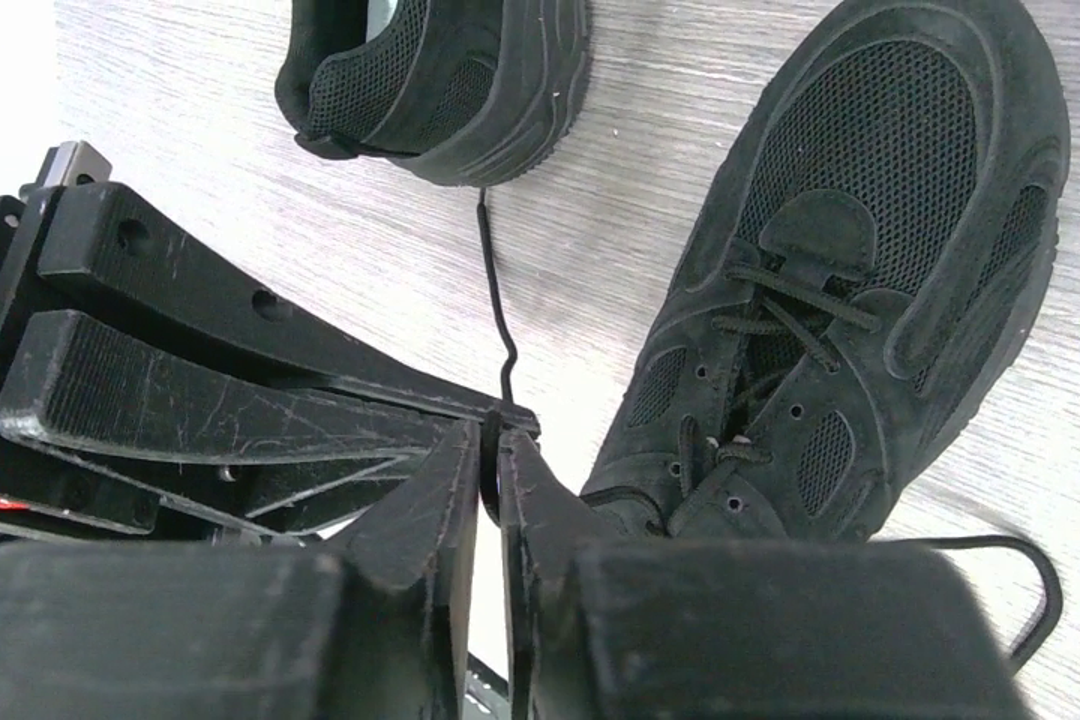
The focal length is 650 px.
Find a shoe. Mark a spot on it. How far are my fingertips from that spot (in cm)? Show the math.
Where the fingertips would meet: pixel (486, 435), depth ≈ 14.9 cm
Shoe: pixel (450, 96), depth ≈ 23.3 cm
Ahead = object depth − fingertip depth = 23.3 − 14.9 = 8.4 cm
Right of the fingertips ≈ -1.5 cm
Down from the fingertips ≈ -11.3 cm
Total distance = √(ahead² + right² + down²) = √(8.4² + (-1.5)² + (-11.3)²) = 14.2 cm
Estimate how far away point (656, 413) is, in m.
0.202
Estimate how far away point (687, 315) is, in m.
0.201
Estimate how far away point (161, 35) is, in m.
0.443
